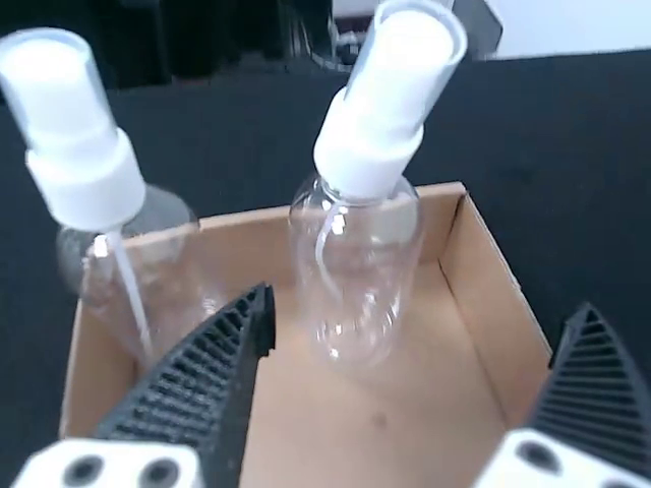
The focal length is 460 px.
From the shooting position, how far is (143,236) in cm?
12.7

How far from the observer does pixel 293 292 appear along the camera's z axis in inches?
8.69

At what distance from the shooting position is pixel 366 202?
123 millimetres

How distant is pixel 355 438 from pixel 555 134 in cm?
21.3

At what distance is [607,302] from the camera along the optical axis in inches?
8.48

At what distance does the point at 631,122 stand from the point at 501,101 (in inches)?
2.98

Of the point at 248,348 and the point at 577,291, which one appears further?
the point at 577,291

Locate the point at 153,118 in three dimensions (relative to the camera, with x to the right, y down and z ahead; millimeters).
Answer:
(-109, -78, 302)

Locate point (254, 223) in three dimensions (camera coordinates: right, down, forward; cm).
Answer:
(-2.7, -0.6, 19.0)

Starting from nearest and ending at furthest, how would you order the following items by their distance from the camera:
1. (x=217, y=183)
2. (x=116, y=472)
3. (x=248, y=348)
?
1. (x=116, y=472)
2. (x=248, y=348)
3. (x=217, y=183)

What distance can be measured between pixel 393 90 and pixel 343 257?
55mm

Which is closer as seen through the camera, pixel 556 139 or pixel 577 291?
pixel 577 291

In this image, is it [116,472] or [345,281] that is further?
[345,281]

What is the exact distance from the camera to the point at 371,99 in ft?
0.32

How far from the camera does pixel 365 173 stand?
11.1 cm

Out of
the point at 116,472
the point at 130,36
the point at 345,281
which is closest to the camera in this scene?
the point at 116,472

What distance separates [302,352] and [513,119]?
197 mm

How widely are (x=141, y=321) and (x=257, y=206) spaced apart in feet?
0.41

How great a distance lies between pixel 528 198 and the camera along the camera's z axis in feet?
0.83

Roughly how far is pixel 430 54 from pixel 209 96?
9.89 inches

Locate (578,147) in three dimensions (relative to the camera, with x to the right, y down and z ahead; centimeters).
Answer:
(15.1, -5.3, 27.1)

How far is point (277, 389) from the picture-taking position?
7.67 inches

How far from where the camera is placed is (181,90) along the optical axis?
31.8 cm
